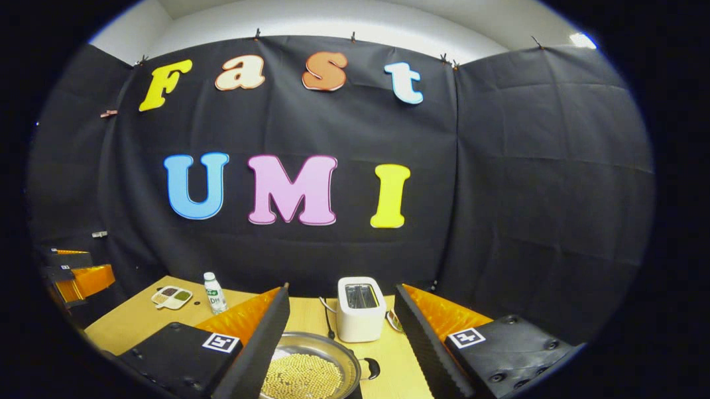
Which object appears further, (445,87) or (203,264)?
(445,87)

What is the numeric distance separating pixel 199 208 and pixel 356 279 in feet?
2.218

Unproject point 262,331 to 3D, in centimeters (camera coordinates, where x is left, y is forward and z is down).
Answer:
(4.2, 7.6, 7.1)

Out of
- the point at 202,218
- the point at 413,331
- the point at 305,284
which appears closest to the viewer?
the point at 413,331

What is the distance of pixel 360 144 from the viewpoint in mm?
888

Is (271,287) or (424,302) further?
(271,287)

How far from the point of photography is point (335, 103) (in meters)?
0.843

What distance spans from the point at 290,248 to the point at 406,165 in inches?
25.96

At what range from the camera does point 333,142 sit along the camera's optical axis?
85.7cm

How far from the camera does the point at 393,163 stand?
93.5 cm

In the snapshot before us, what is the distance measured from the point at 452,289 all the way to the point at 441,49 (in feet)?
5.596

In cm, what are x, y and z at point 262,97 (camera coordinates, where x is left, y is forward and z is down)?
(39.2, 76.5, -50.1)

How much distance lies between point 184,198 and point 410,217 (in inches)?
38.94

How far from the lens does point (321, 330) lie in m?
0.546

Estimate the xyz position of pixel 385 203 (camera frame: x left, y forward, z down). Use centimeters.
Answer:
(-13.5, 93.2, 1.9)

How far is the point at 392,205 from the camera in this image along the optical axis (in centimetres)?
94.2

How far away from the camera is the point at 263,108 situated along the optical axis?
0.775 meters

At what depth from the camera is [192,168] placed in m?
0.660

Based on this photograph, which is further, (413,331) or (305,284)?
(305,284)

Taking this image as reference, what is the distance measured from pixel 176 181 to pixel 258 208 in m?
0.382

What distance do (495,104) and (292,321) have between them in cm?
142.1

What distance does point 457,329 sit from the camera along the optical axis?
0.246 feet

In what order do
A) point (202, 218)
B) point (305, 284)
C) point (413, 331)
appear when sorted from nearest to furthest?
point (413, 331)
point (202, 218)
point (305, 284)
